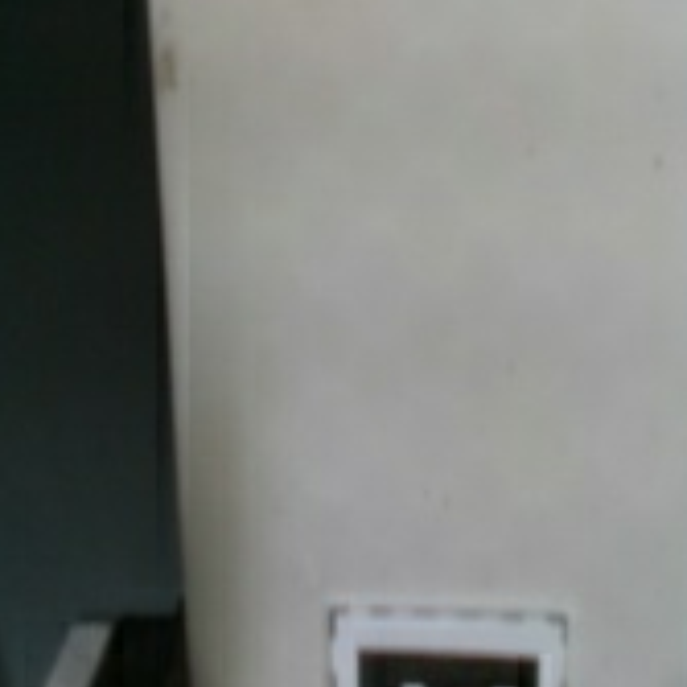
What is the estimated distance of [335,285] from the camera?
0.223 feet

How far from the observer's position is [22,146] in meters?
0.25

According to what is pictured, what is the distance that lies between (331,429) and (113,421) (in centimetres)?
21.5

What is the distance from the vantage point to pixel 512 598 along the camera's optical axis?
70 mm

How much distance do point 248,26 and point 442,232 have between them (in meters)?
0.02

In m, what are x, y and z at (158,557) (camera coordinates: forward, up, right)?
(0.273, -0.049, -0.075)

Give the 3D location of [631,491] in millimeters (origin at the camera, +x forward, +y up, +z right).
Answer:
(67, -9, 31)

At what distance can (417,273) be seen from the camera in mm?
67

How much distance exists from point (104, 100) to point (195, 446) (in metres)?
0.20

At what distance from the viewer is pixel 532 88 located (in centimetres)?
6.3

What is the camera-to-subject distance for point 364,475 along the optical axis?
2.77 inches

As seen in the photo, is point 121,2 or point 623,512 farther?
point 121,2

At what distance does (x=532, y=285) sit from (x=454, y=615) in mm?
22

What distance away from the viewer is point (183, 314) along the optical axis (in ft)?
0.23

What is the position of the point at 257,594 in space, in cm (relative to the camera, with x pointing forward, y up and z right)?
(7.4, -1.6, -1.0)

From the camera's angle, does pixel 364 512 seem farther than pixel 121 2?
No

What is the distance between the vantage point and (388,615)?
0.07 m

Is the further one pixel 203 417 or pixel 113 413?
pixel 113 413

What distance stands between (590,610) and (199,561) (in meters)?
0.04

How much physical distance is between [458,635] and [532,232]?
26mm

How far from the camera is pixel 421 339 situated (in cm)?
6.8
